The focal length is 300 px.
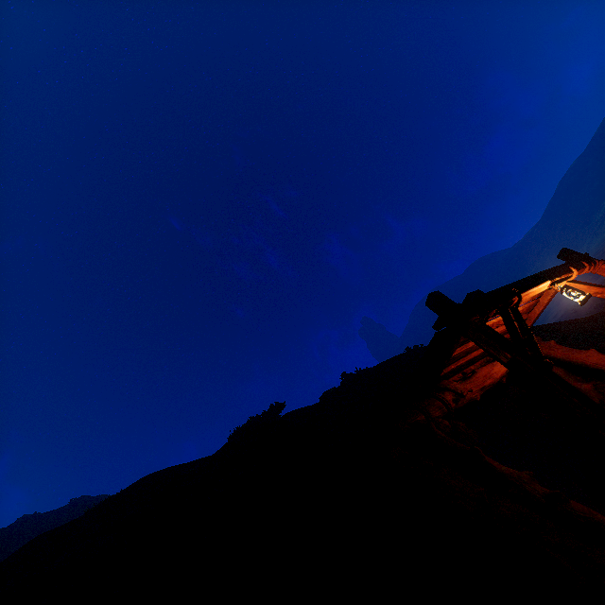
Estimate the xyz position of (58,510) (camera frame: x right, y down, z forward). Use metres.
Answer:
(-21.02, 17.93, 26.02)

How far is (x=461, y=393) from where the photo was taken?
223 inches

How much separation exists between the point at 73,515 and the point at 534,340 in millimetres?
35048

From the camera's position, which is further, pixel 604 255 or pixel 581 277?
pixel 581 277

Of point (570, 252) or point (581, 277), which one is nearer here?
point (570, 252)

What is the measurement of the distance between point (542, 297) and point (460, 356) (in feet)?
9.14

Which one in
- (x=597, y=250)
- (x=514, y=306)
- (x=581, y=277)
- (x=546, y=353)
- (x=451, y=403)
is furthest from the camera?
(x=597, y=250)

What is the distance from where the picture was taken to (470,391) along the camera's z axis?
580 cm

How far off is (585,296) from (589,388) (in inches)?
130

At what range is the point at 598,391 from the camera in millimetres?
6824

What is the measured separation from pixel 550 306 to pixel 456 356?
68882mm

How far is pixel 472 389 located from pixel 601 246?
232 ft

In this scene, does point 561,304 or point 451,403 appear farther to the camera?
point 561,304

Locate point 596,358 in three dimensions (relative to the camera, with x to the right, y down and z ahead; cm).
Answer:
(645, 124, 665)

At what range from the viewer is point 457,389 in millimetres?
5793

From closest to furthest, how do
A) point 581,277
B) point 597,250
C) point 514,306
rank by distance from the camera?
point 514,306
point 581,277
point 597,250

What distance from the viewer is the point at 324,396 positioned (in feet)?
34.3

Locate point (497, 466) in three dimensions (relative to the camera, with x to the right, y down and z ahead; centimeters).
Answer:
(266, 223, 412)

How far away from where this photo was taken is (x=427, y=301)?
14.8 feet

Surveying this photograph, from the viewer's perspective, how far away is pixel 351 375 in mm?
12312

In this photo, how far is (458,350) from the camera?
18.8 feet

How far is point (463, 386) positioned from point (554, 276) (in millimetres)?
2546

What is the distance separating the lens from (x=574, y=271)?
5754 mm
